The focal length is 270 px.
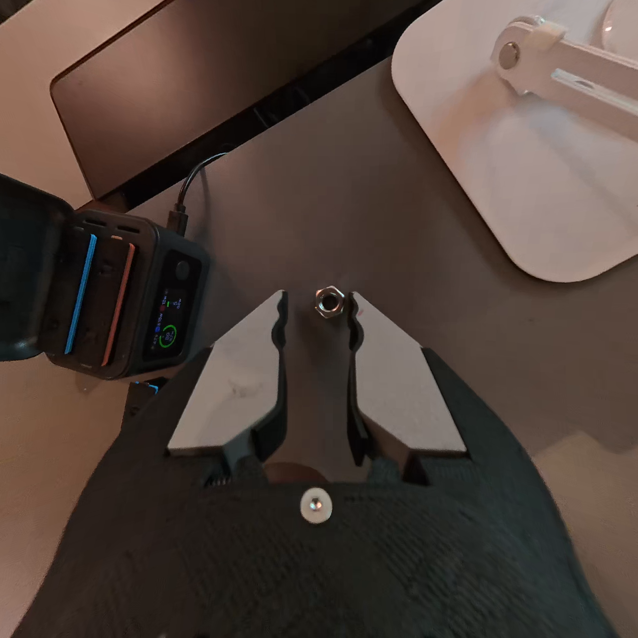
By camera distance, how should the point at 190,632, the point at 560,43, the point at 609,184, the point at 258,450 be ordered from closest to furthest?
the point at 190,632
the point at 258,450
the point at 560,43
the point at 609,184

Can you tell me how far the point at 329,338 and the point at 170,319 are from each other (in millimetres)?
87

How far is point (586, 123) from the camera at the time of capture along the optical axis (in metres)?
0.136

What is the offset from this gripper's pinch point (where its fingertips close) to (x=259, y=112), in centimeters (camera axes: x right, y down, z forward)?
(-3.8, -11.7, 1.8)

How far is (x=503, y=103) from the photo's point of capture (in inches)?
5.59

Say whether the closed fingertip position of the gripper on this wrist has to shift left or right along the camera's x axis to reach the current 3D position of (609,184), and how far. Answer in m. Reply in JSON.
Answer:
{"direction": "right", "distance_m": 0.146}

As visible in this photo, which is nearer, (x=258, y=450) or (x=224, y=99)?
(x=258, y=450)

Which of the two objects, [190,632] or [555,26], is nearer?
[190,632]

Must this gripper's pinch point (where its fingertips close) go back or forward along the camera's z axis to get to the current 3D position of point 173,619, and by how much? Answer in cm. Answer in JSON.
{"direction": "back", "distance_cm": 11.4}

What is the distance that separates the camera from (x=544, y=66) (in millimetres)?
117

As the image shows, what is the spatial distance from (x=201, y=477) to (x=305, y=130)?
0.599 feet

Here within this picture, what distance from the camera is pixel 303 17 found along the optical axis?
0.164 metres

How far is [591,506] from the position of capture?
5.30 inches

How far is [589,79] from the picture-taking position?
0.350 ft

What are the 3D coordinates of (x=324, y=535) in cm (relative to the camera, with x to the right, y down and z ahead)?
(0.1, 3.7, 4.6)

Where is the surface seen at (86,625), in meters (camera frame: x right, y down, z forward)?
(-0.033, 0.043, 0.038)

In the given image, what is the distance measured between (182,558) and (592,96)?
0.648 ft

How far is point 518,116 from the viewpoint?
14.1cm

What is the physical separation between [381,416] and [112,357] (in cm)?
12.1

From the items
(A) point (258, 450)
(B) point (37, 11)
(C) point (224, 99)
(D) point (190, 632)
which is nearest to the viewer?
(D) point (190, 632)

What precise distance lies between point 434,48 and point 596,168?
0.107 metres

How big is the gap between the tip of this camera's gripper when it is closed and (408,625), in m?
0.129

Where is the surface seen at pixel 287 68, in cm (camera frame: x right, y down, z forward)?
(-2.0, -15.5, 16.5)

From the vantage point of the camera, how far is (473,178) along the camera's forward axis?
144mm

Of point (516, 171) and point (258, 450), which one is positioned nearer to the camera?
point (258, 450)

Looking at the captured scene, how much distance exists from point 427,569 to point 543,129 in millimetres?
196

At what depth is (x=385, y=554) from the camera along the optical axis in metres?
0.044
